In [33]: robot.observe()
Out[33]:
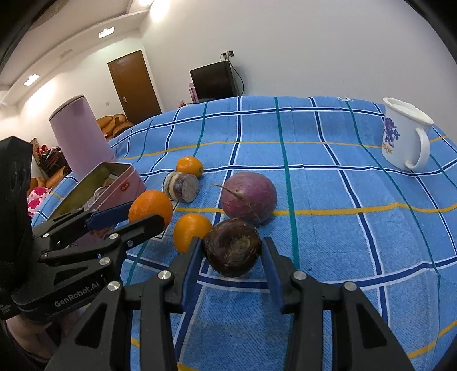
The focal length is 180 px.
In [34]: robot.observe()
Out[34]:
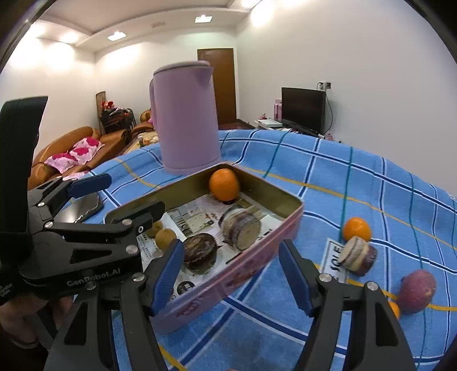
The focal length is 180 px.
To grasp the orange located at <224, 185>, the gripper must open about 4.4cm.
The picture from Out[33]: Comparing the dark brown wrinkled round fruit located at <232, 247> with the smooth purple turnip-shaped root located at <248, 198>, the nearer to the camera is the dark brown wrinkled round fruit.
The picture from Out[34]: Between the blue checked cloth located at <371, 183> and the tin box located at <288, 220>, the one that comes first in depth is the tin box.
